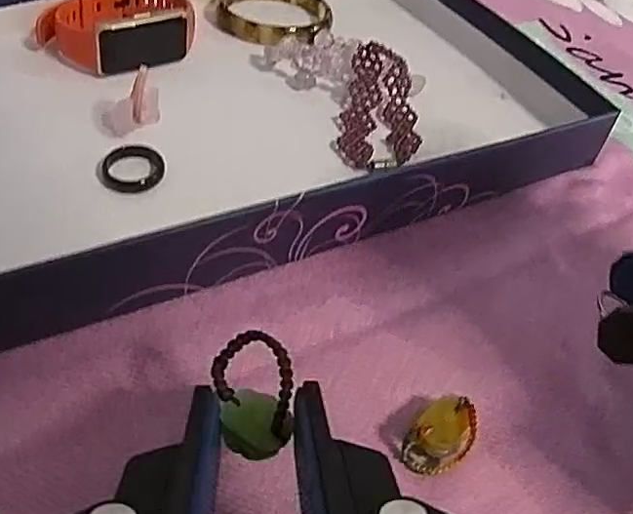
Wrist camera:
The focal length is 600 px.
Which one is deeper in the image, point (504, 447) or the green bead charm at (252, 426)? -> point (504, 447)
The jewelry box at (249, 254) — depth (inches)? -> 7 inches
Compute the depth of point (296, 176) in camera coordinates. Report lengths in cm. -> 22 centimetres
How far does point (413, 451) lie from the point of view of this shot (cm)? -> 15 centimetres
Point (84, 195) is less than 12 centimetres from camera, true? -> no
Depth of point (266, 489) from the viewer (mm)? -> 140 millimetres
